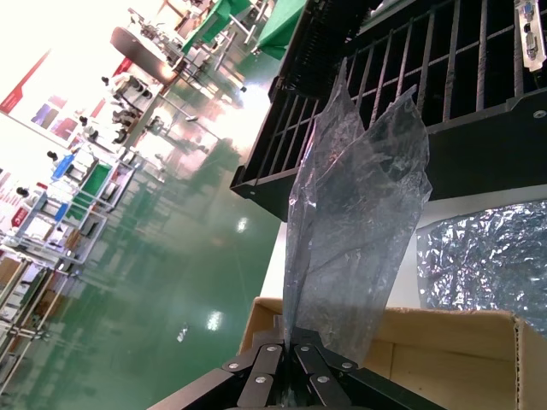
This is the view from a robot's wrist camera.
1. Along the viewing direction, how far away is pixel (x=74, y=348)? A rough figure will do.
403 cm
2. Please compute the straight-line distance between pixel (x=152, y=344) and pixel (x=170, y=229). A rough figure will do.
138 cm
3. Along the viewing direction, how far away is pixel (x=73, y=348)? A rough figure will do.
408 cm
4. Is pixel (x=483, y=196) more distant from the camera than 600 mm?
no
